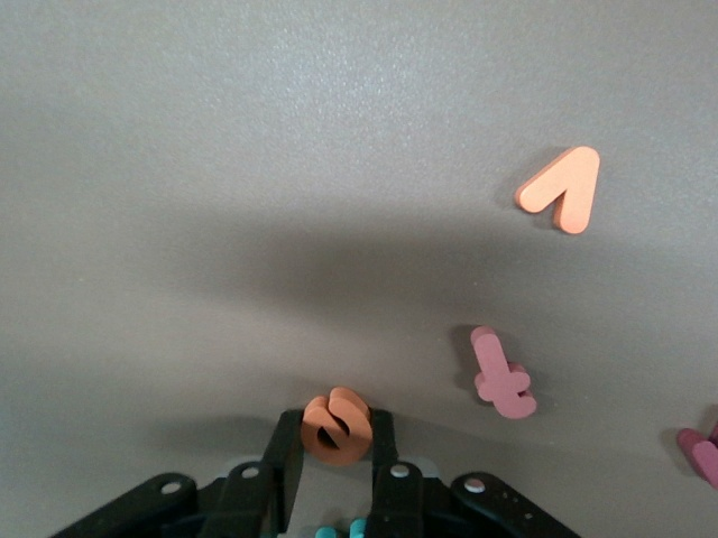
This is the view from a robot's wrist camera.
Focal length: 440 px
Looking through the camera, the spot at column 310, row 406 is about 152 mm away.
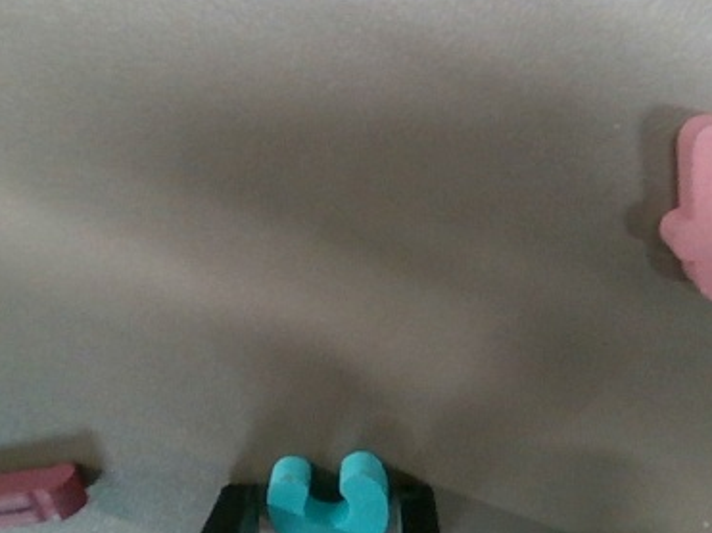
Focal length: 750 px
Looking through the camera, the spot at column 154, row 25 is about 120 mm away.
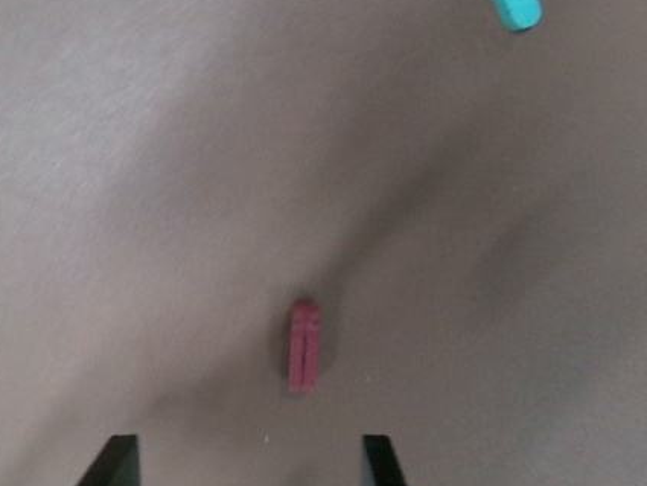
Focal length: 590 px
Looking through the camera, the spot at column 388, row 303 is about 188 mm away.
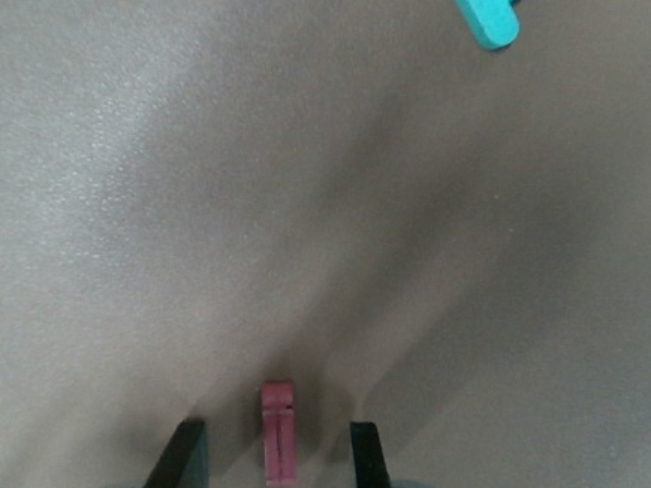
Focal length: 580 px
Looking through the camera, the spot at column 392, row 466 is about 162 mm away.
